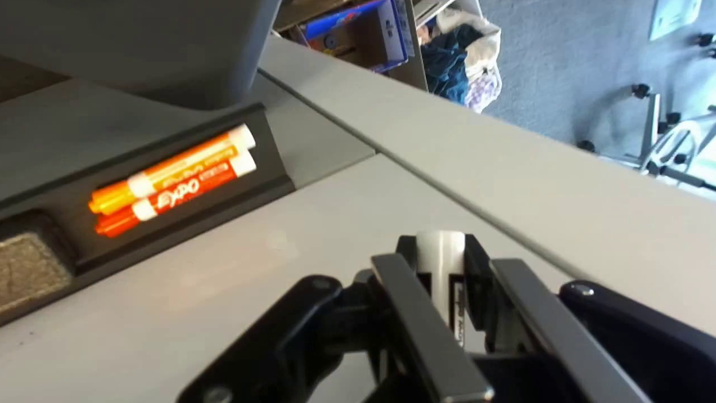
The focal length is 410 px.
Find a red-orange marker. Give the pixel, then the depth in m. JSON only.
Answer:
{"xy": [178, 194], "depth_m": 0.313}

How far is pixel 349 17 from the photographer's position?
3.350ft

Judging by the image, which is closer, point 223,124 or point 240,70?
point 223,124

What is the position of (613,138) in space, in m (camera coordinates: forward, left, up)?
(2.222, -1.376, 0.340)

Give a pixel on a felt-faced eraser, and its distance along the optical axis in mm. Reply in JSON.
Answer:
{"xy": [29, 269], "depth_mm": 273}

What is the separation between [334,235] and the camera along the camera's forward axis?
290mm

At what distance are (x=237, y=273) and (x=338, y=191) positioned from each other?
0.103 metres

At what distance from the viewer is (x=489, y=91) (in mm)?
1439

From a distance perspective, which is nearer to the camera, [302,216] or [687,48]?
[302,216]

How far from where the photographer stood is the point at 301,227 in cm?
30.6

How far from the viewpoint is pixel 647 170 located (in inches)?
85.75

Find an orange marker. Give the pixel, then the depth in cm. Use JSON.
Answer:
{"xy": [173, 170], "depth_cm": 30.2}

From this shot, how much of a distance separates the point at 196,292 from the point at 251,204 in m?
0.087

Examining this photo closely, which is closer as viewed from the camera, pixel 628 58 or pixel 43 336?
pixel 43 336

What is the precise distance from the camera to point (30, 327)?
282mm

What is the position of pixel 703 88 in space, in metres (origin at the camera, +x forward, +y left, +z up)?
(2.401, -2.007, 0.656)

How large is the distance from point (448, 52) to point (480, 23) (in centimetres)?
17.8

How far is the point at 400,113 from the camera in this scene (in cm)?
42.8

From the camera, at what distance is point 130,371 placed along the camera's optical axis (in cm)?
23.4

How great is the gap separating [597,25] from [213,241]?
6.636 ft

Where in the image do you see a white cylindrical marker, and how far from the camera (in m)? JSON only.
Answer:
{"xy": [440, 255], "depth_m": 0.145}
